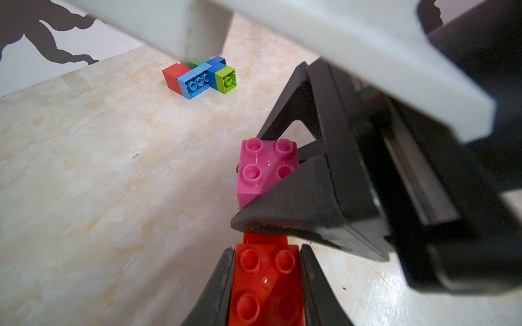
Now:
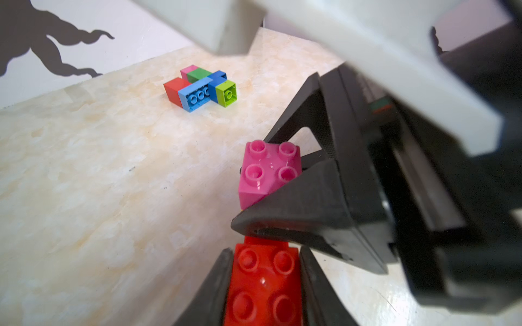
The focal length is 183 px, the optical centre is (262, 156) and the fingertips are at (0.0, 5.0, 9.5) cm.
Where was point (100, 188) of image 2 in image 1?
[105, 175]
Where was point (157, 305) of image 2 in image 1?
[167, 283]
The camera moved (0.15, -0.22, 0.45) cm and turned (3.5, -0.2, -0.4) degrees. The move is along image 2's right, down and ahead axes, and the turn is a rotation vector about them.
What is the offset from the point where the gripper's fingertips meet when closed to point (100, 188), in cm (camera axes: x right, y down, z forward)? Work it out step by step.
Same point in image 1: (105, 175)
Lens distortion: small
Without the rotation = (105, 175) rotated by (-3.5, 0.2, 0.4) degrees = (105, 185)
Parallax in x = 105 − 100 = 5 px, too small to triangulate
Depth ≈ 21.6 cm
Right of the camera ≈ -19.3 cm
Down from the camera ≈ 3.6 cm
Offset = (right, down, depth) − fingertips = (-19.3, 3.6, 21.6) − (0.0, 5.0, 9.5) = (-19.3, -1.4, 12.1) cm
Between the fingers? no
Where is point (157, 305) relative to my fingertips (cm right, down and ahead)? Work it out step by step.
Same point in image 1: (167, 283)
Lens distortion: small
Without the rotation = (167, 283) rotated by (-3.5, 0.2, 0.4) degrees = (162, 299)
Parallax in y = 299 − 305 = -6 px, too small to triangulate
Depth ≈ 14.9 cm
Right of the camera ≈ -8.6 cm
Down from the camera ≈ 11.4 cm
Offset = (right, down, depth) − fingertips = (-8.6, 11.4, 14.9) − (0.0, 5.0, 9.5) = (-8.6, 6.4, 5.4) cm
Between the fingers? no
